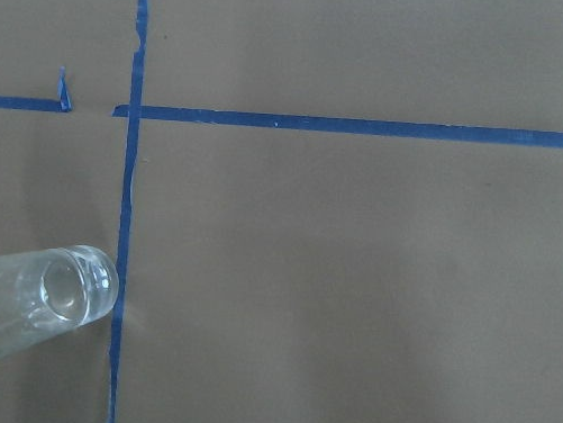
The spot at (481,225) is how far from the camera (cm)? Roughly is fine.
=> 35 centimeters
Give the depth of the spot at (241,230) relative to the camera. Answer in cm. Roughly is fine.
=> 39 centimeters
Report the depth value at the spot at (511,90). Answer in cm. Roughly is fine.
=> 34 centimeters
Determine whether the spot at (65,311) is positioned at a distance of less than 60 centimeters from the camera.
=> Yes
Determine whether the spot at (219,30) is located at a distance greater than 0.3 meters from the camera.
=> Yes
